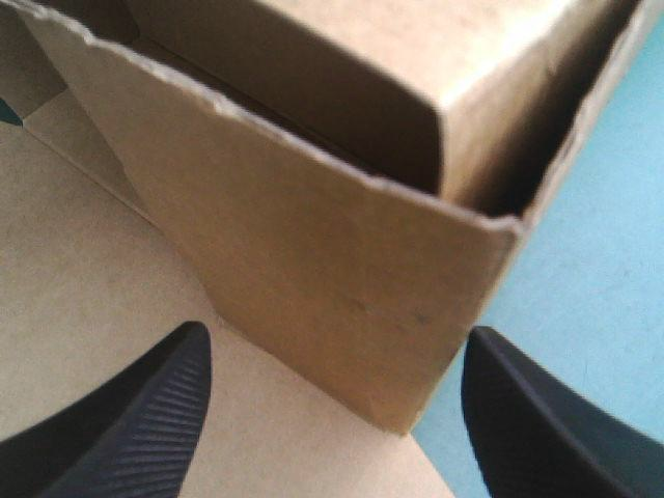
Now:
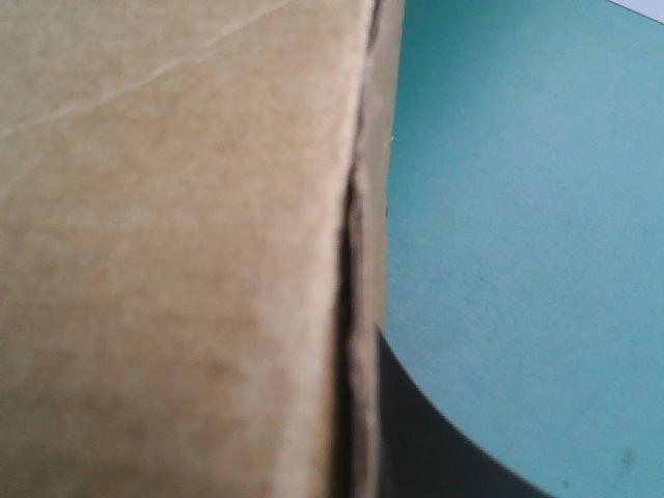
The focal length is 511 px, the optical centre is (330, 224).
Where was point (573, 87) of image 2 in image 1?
out of view
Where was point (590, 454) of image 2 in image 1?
out of view
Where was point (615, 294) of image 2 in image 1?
out of view
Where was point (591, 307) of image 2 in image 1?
out of view
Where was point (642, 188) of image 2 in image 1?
out of view
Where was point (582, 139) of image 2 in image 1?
out of view
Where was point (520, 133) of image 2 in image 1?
out of view
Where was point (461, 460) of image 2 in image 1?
on the gripper
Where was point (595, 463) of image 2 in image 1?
out of view
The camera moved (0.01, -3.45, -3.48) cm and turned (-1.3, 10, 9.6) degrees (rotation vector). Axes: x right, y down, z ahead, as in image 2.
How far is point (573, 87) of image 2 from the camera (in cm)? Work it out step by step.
Same point in image 1: out of view, so can't triangulate
Depth ~ 39.3 cm
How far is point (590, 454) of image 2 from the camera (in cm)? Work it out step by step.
Same point in image 1: out of view, so can't triangulate
Depth ~ 27.0 cm
